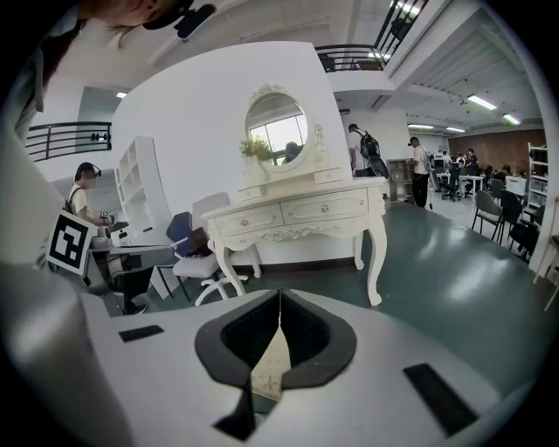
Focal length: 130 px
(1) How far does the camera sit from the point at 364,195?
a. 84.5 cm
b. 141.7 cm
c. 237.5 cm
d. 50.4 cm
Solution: d. 50.4 cm
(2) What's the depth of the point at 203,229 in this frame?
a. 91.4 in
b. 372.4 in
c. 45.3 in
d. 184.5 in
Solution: c. 45.3 in
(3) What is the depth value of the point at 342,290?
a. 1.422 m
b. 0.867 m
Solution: b. 0.867 m
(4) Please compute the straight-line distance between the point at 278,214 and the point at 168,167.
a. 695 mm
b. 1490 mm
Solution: b. 1490 mm
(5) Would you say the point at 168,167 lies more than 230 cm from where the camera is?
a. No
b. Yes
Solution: a. No
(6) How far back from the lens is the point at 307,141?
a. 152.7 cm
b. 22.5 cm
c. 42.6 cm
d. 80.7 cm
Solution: d. 80.7 cm
